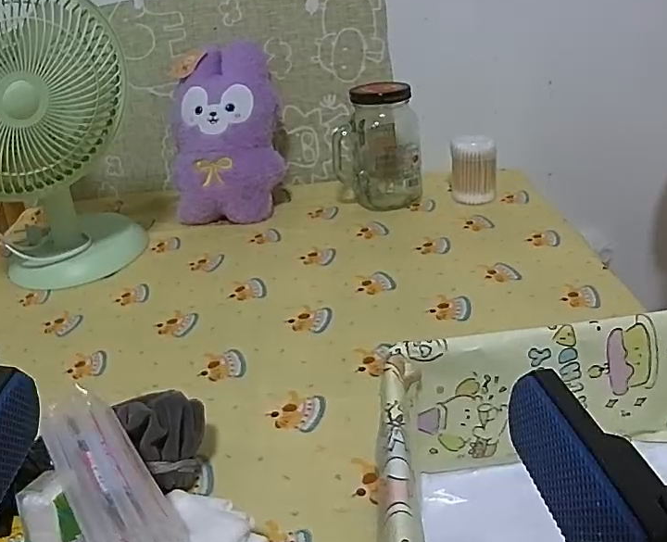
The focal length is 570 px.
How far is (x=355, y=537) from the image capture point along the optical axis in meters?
0.283

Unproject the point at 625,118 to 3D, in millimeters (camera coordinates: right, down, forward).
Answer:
(443, -215, 753)

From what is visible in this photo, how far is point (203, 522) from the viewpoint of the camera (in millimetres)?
246

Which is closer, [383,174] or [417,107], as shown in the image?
[383,174]

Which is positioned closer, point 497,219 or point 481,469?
point 481,469

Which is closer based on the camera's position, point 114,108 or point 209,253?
point 114,108

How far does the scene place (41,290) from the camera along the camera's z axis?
0.558 m

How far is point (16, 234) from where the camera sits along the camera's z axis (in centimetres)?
71.0

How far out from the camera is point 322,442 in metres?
0.352

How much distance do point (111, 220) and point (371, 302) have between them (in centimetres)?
35.5

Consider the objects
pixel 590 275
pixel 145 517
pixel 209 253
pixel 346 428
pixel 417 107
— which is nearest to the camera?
pixel 145 517

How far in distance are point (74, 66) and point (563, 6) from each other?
2.048 ft

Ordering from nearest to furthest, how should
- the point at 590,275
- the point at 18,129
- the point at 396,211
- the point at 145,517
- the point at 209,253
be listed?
1. the point at 145,517
2. the point at 18,129
3. the point at 590,275
4. the point at 209,253
5. the point at 396,211

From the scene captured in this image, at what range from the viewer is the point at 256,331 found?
0.471 meters

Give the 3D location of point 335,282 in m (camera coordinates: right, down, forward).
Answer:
(0.002, 0.010, 0.531)

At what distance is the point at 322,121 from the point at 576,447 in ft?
2.271

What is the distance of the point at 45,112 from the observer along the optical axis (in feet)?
1.487

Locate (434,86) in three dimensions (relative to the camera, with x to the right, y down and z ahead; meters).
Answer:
(0.138, -0.241, 0.724)

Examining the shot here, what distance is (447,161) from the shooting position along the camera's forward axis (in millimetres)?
772

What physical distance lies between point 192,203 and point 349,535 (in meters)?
0.479

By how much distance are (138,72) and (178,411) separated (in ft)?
1.770

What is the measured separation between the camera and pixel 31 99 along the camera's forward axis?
43.4cm

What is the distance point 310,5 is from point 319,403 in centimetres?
51.2
